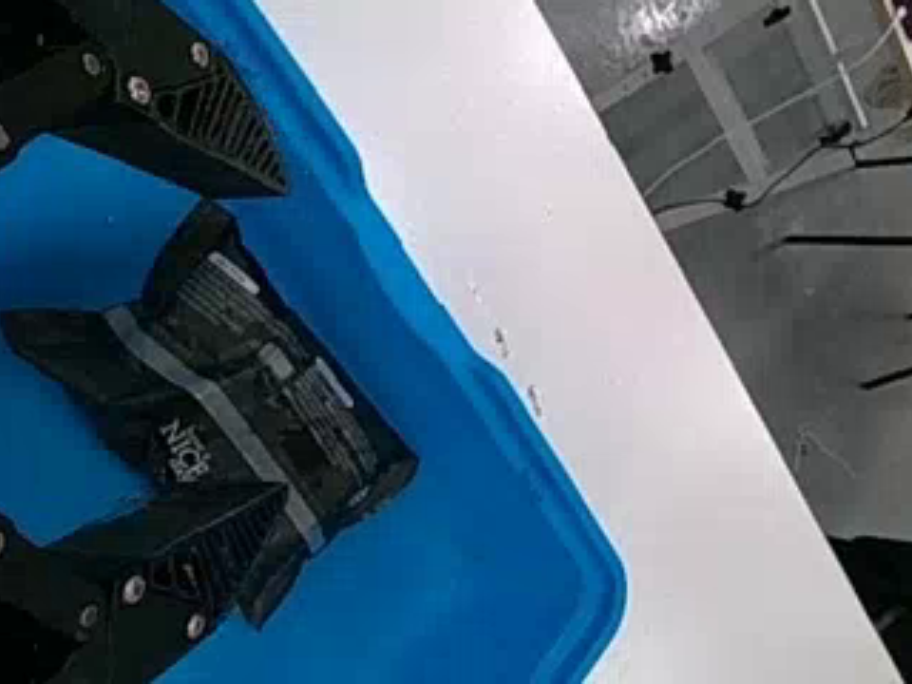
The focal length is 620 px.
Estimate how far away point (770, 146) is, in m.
1.73
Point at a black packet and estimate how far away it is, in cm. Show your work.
Location: (215, 391)
Opposite edges: (134, 467), (299, 322)
Size in the image = √((299 - 134)² + (467 - 322)²) = 220 px
True size ≈ 7.7 cm
Distance from the camera = focal length × true size / size in the image = 620 × 7.7 / 220 = 21.7 cm
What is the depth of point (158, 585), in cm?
11.5
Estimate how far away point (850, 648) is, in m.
0.45
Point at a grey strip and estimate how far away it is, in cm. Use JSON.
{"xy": [143, 346], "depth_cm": 21.5}
